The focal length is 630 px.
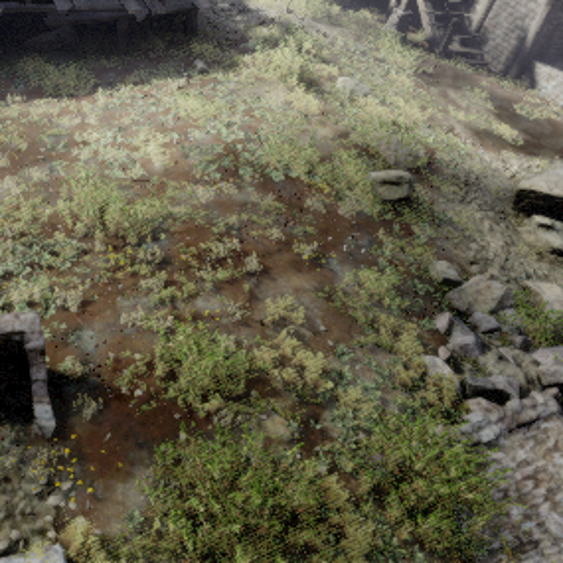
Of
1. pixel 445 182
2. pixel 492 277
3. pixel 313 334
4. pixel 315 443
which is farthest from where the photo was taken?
pixel 445 182

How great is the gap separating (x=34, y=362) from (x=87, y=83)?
37.0 feet

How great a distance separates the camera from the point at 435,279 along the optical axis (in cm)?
1292

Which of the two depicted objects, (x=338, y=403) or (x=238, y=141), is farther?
(x=238, y=141)

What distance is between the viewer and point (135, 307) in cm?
995

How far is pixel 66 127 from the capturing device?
14554mm

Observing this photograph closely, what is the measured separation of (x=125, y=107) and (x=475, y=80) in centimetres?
1459

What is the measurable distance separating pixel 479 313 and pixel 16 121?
1122 cm

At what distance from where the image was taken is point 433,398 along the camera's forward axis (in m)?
10.2

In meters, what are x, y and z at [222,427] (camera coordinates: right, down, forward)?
(-0.85, 1.88, 8.54)

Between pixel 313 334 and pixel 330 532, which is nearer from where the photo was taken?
pixel 330 532

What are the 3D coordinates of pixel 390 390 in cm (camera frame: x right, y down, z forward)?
(153, 158, 1019)

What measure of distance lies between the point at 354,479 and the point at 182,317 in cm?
337

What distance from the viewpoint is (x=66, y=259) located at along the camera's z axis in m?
10.8

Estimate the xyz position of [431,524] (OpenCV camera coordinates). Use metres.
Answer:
(1.61, 2.72, 7.97)

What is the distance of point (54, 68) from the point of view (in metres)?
17.4

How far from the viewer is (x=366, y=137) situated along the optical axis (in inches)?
654

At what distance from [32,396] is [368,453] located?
4511 mm

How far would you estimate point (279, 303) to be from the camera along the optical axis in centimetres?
1051

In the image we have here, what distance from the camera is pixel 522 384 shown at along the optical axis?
36.6 feet

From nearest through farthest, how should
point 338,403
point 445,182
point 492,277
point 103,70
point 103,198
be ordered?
point 338,403 → point 103,198 → point 492,277 → point 445,182 → point 103,70

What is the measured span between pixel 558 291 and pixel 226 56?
1128 centimetres

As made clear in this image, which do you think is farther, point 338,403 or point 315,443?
point 338,403
